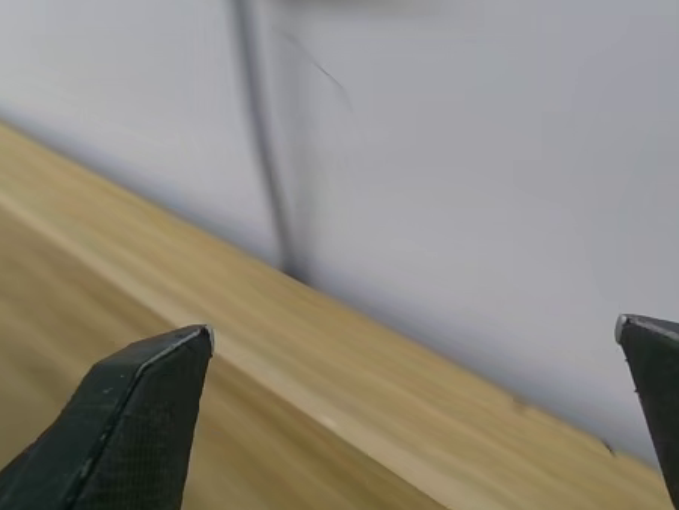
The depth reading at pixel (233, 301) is 297 millimeters.
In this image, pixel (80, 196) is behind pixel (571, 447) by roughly 158 millimeters.
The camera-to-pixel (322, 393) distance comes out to 250 millimeters.
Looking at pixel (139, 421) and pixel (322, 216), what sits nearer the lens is pixel (139, 421).
